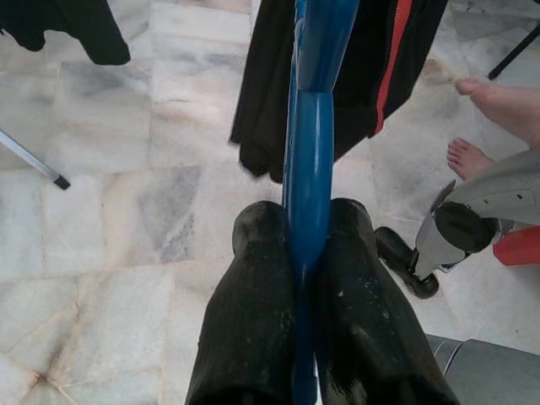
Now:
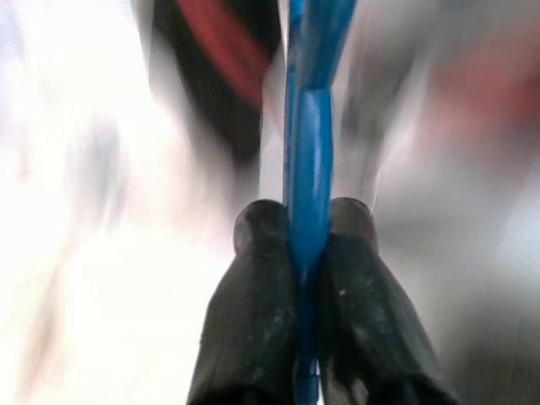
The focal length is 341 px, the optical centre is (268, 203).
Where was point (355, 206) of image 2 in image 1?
on the gripper
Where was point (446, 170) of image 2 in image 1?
[505, 339]
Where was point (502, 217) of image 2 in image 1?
out of view
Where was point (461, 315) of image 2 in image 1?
out of view
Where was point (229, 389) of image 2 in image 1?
on the gripper
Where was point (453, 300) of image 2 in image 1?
out of view
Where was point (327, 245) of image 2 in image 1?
on the gripper
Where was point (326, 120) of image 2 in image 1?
on the gripper
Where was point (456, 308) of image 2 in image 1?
out of view
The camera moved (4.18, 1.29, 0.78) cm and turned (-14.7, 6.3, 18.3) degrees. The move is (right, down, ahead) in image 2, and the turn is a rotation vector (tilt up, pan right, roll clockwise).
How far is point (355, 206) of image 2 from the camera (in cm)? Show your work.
In image 1: it moves with the camera, so can't triangulate
Depth ~ 8.7 cm
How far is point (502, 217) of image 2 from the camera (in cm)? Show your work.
In image 1: out of view, so can't triangulate
Depth ~ 85.4 cm
